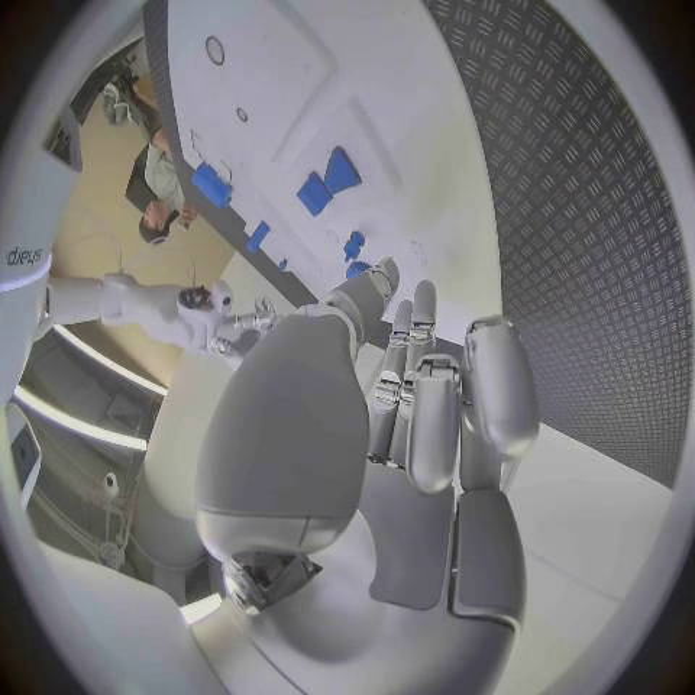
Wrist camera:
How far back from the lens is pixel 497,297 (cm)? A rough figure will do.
13 cm
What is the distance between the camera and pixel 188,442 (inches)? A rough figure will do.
42 in
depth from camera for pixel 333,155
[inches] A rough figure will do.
4 in
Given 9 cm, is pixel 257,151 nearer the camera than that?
No
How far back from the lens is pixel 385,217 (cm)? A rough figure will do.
14 cm
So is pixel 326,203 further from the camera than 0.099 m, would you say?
Yes
